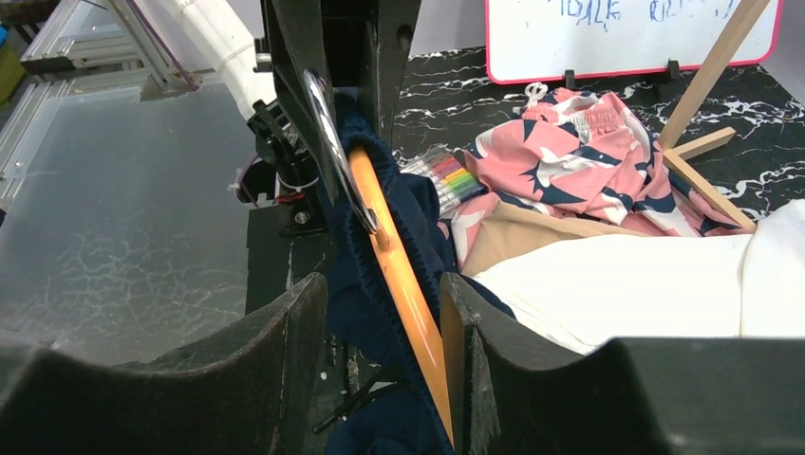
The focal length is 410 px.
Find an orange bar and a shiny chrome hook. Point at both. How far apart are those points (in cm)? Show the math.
Orange bar: at (389, 250), depth ≈ 16.4 cm
Shiny chrome hook: at (314, 82), depth ≈ 18.0 cm
Offset in the image plane ≈ 8.0 cm
Depth offset = 18.0 - 16.4 = 1.6 cm
Straight-line distance = √(offset in the image plane² + depth offset²) = √(8.0² + 1.6²) = 8.2 cm
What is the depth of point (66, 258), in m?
0.559
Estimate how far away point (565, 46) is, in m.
0.635
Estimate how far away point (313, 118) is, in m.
0.186
